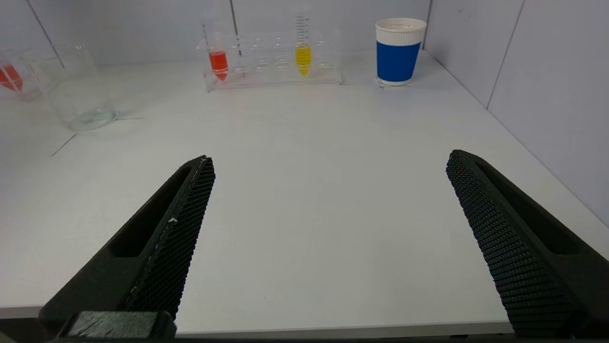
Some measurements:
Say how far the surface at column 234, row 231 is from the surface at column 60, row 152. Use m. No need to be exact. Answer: 0.30 m
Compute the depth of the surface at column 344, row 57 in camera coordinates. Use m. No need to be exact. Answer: 0.64 m
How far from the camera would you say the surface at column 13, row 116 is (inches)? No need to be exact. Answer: 20 in
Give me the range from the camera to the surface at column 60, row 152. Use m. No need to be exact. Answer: 0.41 m
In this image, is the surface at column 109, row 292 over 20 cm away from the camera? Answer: No
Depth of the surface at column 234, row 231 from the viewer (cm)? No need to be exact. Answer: 29 cm
